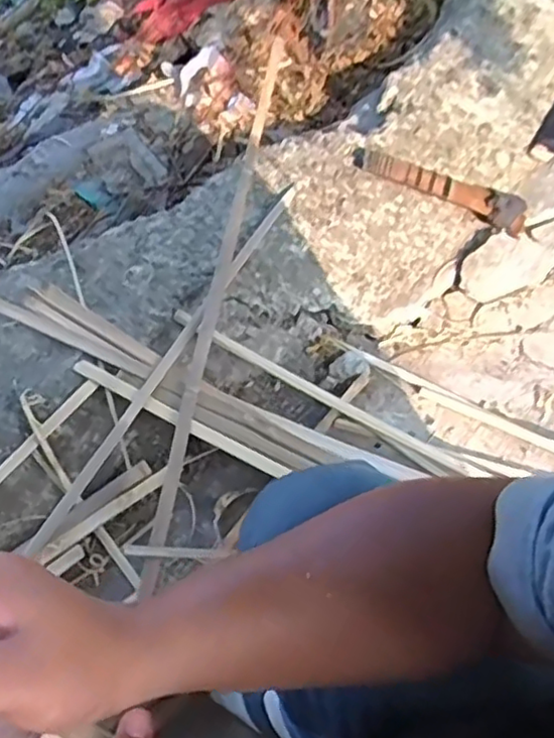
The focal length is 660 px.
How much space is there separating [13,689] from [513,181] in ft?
4.462

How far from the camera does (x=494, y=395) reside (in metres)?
1.126

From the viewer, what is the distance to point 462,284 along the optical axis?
4.057 feet

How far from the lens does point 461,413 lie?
1092 mm

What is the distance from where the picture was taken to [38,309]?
1.000 m

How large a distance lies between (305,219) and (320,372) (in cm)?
28.1

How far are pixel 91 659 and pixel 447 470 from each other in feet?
2.622

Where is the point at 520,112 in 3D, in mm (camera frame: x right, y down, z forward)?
(515, -542, 1492)

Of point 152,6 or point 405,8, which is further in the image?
point 152,6

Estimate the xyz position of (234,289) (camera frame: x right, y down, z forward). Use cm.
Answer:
(-7.2, -12.8, 109.7)

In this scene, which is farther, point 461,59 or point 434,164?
point 461,59

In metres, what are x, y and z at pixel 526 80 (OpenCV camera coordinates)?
(0.558, -0.646, 1.583)

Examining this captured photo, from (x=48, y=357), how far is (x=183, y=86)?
1.026 meters

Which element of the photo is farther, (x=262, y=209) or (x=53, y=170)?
(x=53, y=170)

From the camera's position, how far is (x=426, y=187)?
126.1 centimetres

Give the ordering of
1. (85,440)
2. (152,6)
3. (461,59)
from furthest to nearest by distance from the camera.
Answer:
(152,6) → (461,59) → (85,440)

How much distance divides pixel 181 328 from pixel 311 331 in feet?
0.764

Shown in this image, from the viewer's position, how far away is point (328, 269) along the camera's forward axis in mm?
1167

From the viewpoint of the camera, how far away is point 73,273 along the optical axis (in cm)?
107.7

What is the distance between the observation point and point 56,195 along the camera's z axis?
5.034 feet

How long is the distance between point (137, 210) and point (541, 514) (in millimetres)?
1250

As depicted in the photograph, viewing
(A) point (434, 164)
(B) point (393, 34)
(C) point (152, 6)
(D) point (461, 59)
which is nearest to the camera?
(A) point (434, 164)

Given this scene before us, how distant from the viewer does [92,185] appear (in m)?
1.533
